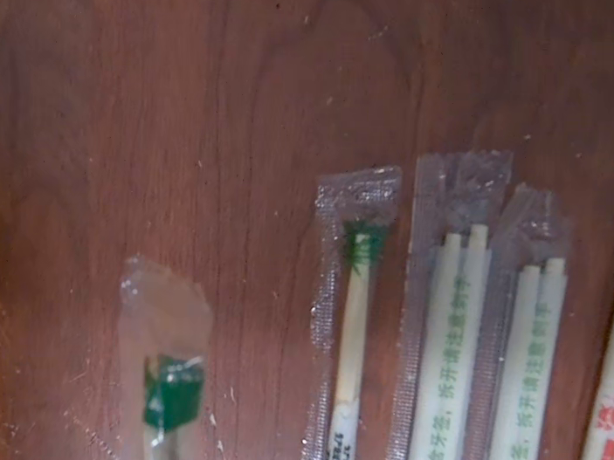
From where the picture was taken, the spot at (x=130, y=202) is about 16.2 cm away.
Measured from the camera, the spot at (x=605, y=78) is 16.9 cm away.
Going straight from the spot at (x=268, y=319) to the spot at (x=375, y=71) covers 6.6 cm.
